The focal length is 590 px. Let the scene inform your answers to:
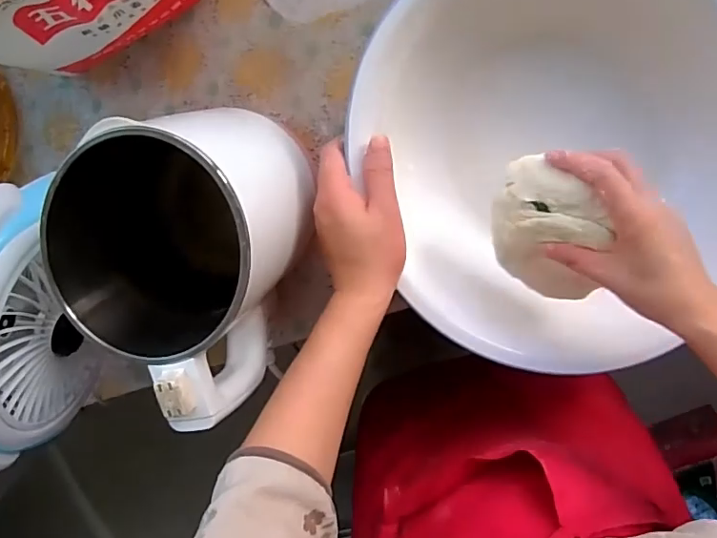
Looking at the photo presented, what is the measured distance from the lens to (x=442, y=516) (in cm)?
43.4

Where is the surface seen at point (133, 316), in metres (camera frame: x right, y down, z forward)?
(-0.165, 0.032, 0.406)

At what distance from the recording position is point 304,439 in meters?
0.38

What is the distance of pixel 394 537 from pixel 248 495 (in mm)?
171

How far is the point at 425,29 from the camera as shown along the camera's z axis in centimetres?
43.7

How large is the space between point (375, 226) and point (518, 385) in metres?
0.25

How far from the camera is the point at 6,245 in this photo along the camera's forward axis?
14.86 inches

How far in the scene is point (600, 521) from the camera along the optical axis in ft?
1.25

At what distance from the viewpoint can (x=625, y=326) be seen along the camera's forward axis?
1.465ft

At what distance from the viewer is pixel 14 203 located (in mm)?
388

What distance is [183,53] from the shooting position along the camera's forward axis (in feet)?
1.74

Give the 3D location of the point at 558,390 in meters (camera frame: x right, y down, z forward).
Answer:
(0.203, 0.122, 0.564)

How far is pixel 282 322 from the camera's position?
0.58 meters

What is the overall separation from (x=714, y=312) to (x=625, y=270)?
0.07 meters

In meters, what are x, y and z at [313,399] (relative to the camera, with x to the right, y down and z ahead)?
(-0.031, 0.087, 0.388)
